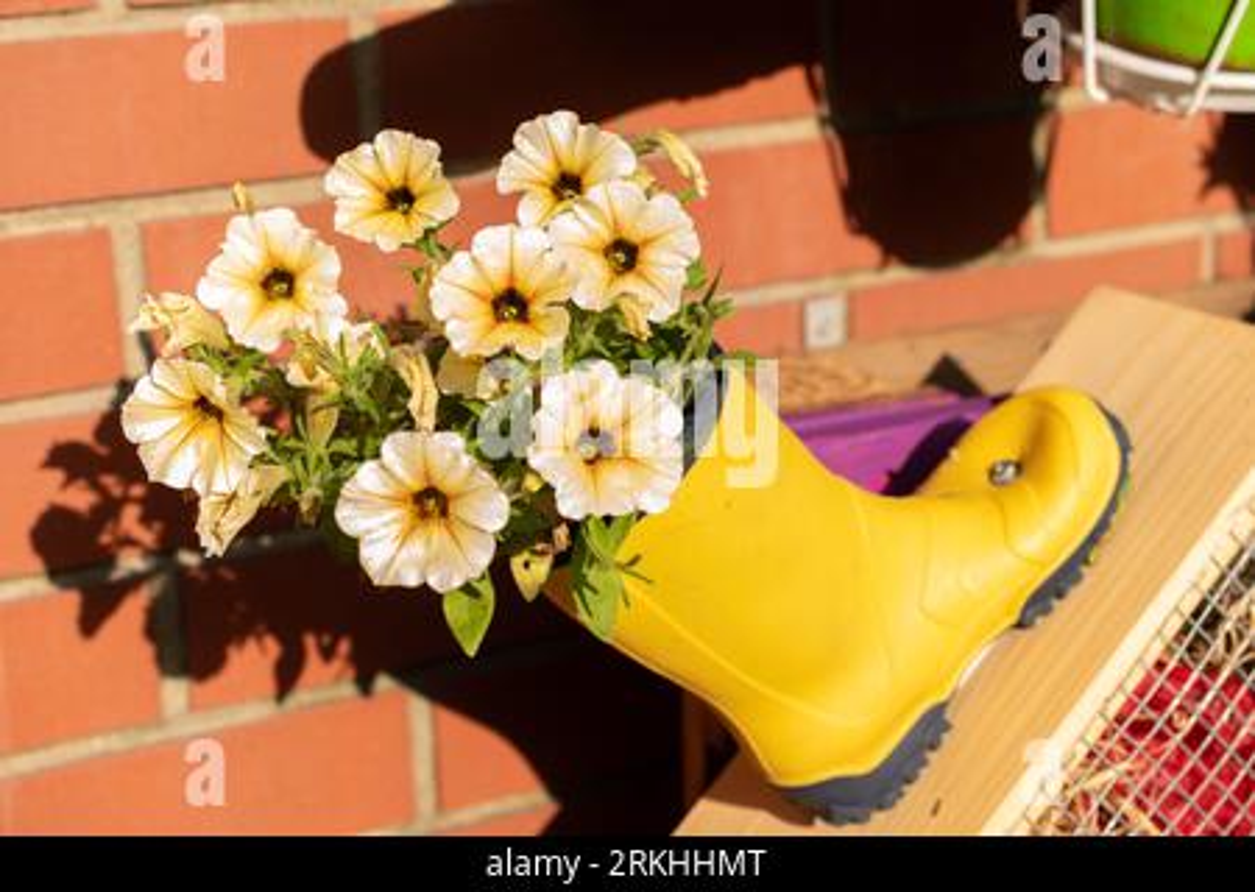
How long is the boot sole please? Tell me briefly. Probably 20 cm.
Estimate the distance from the camera to the boot sole. Tell me briefly. Looks like 134 cm.
